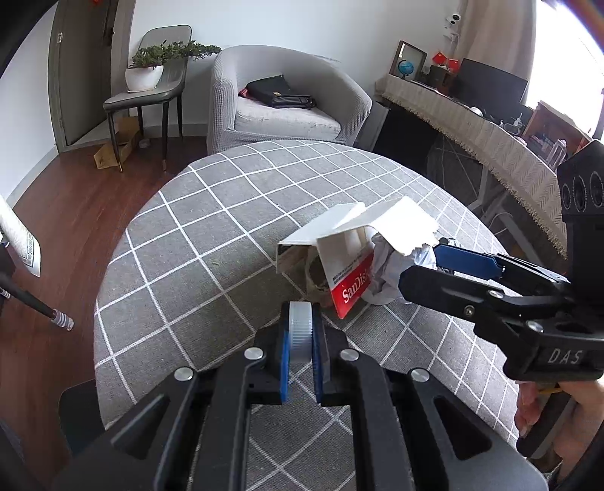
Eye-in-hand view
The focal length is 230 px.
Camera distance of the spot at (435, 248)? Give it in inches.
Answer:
About 6.2 inches.
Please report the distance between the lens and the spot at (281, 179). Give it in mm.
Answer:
About 228 millimeters.
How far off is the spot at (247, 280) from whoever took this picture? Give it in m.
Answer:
About 0.144 meters.
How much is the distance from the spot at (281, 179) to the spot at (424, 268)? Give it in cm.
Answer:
About 17.1 centimeters.
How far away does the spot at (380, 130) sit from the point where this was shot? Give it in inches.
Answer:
About 50.5 inches.
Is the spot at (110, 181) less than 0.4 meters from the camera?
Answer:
No.
